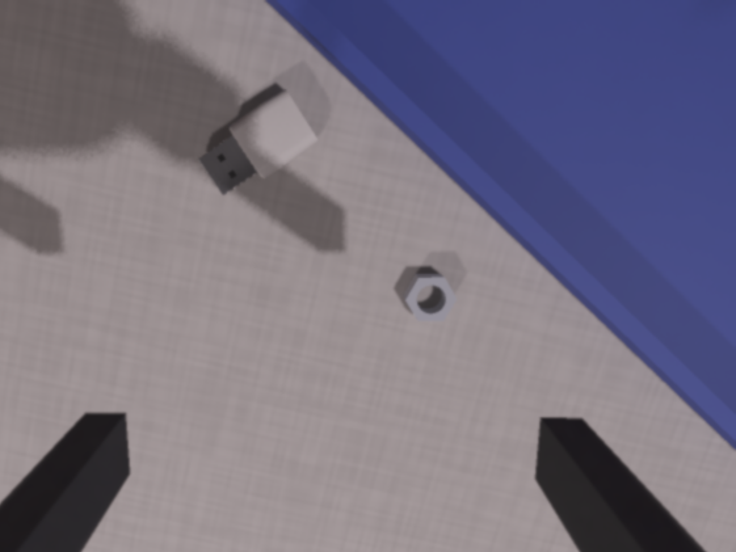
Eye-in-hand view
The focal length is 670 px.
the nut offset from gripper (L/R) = 1.2 in right.
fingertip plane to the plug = 3.0 in.
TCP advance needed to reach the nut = 3.2 in.
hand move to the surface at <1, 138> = 3.7 in left / 2.1 in up / 3.3 in forward.
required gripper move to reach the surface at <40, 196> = 3.3 in left / 1.5 in up / 3.2 in forward.
